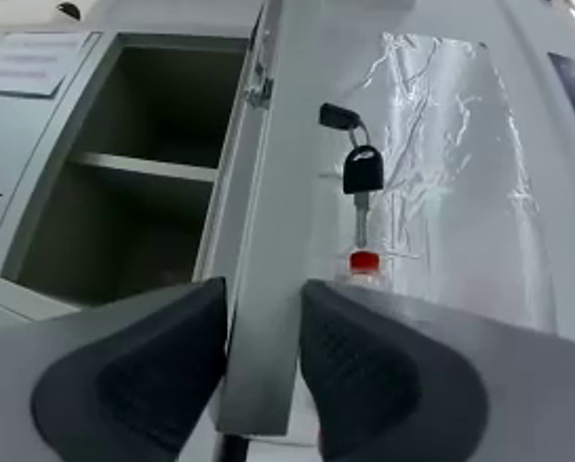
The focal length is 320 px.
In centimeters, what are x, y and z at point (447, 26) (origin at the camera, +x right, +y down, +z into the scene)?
(71.1, -80.9, 108.8)

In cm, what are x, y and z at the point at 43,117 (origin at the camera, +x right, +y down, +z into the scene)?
(-36.6, -14.7, 37.3)

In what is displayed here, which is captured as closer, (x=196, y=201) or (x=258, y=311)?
(x=258, y=311)

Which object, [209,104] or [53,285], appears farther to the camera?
[209,104]

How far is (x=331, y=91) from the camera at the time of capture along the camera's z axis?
0.492 meters

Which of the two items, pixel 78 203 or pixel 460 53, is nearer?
pixel 78 203

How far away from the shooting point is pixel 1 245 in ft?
1.065

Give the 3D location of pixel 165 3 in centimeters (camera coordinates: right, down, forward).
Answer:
(-52.5, -94.5, 105.0)

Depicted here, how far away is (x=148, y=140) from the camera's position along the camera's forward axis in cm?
65.4

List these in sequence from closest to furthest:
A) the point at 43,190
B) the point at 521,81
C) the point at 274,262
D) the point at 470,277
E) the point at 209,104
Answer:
the point at 274,262, the point at 43,190, the point at 470,277, the point at 209,104, the point at 521,81

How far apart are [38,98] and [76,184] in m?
0.154

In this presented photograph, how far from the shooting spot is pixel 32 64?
0.396m

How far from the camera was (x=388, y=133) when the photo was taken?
1.561ft

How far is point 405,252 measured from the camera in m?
0.423

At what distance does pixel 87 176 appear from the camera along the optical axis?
1.492 ft

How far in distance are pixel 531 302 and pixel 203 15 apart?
1.335 meters

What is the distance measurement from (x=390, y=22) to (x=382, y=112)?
2.966 ft

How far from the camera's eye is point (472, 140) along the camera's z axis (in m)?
0.485

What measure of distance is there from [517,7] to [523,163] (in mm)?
1386

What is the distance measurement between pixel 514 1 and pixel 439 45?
1303 millimetres

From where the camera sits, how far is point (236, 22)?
3.386ft

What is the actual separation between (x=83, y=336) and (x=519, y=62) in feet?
5.145

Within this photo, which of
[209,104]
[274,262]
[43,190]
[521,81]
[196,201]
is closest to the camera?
[274,262]
